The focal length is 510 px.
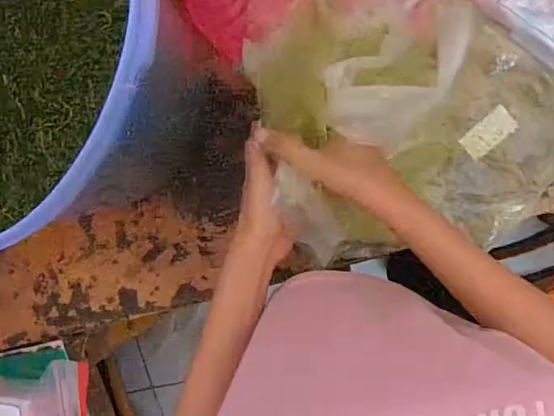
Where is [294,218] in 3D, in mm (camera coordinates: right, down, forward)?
(15, 9, 414)

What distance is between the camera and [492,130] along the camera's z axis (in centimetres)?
49.4

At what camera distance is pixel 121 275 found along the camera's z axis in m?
0.559

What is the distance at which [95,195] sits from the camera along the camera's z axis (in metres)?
0.555

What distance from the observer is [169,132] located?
0.542 metres

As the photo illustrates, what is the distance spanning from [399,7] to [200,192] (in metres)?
0.284

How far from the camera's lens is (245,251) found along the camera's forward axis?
0.400 metres

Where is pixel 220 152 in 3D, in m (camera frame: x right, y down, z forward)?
(-0.061, -0.059, 0.541)

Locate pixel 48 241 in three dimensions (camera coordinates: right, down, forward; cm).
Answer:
(-27.5, 3.6, 56.6)

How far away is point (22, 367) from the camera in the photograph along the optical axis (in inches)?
21.35

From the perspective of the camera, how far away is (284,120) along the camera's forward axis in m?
0.406

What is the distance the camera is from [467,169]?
0.501 meters

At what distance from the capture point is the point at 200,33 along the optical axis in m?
0.534

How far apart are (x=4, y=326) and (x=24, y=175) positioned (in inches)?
13.77
